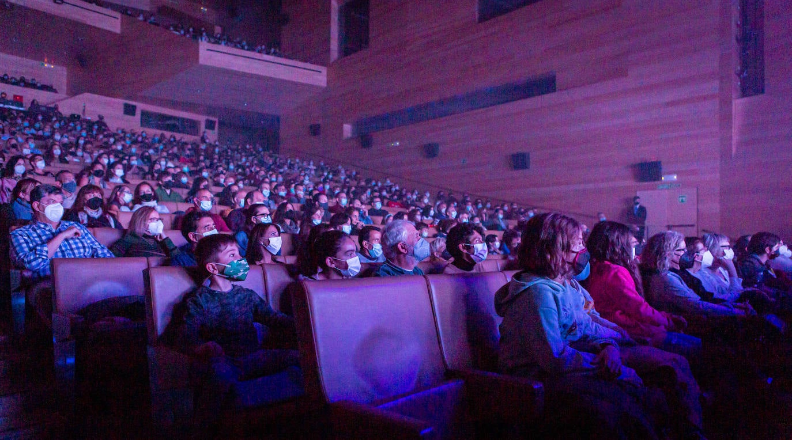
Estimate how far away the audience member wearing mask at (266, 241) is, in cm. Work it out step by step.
Edge pixels: (264, 223), (264, 263)
Actual size ≈ 23.4 cm
Size in pixels = 263 − 223 = 40 px
Focal length ≈ 510 px
Distance from the camera = focal length × actual size / size in pixels = 510 × 23.4 / 40 = 298.4 cm
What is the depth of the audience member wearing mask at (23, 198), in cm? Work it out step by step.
Edge pixels: (27, 177), (19, 224)
Actual size ≈ 34.1 cm
Size in pixels = √((27 − 19)² + (224 − 177)²) = 48 px
Distance from the camera = focal length × actual size / size in pixels = 510 × 34.1 / 48 = 362.3 cm
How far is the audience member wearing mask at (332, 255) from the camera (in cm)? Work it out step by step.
Edge pixels: (314, 258), (359, 259)
Actual size ≈ 19.9 cm
Size in pixels = √((359 − 314)² + (259 − 258)²) = 45 px
Distance from the camera = focal length × actual size / size in pixels = 510 × 19.9 / 45 = 225.5 cm
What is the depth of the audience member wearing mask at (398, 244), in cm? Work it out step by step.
Edge pixels: (402, 219), (402, 276)
Actual size ≈ 27.0 cm
Size in pixels = 276 − 219 = 57 px
Distance from the camera = focal length × actual size / size in pixels = 510 × 27.0 / 57 = 241.6 cm
